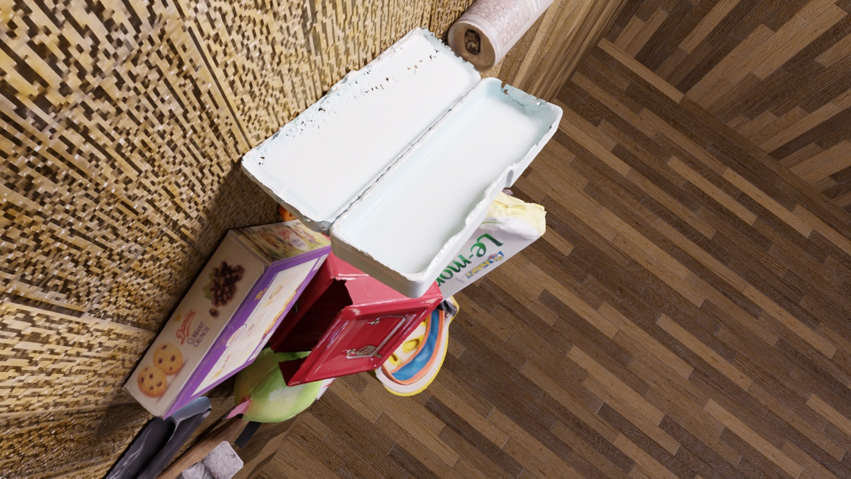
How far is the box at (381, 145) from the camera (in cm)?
40.2
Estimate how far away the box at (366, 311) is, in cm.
62.5
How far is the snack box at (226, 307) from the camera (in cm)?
48.7
